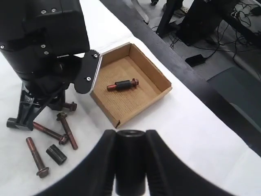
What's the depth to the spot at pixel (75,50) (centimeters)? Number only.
23.8
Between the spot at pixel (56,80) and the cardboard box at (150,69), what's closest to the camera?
spot at pixel (56,80)
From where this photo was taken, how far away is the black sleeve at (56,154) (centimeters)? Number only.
34.3
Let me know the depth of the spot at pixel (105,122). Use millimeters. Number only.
408
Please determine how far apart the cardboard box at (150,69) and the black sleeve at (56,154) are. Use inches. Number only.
10.6
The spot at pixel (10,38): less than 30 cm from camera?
Yes
